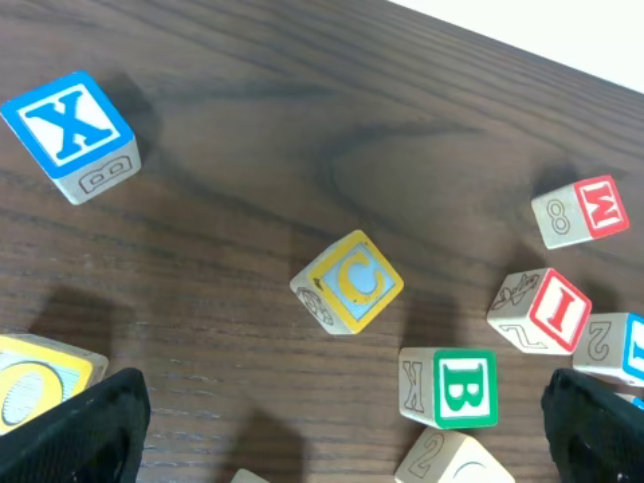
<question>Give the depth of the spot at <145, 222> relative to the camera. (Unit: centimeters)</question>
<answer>17.8</answer>
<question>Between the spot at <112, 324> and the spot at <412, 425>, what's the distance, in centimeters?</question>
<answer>13.3</answer>
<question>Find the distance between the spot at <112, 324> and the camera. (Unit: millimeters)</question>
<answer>167</answer>
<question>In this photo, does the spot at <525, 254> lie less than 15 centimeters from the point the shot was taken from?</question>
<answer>no</answer>
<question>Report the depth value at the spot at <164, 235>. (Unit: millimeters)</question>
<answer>179</answer>
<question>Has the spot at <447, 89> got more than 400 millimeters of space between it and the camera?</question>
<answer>no</answer>
